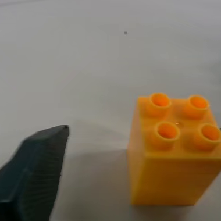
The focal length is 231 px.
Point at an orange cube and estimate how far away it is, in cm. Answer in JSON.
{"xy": [178, 151], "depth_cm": 7.7}
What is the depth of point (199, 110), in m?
0.085
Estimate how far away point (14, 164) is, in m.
0.064
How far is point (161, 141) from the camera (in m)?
0.074
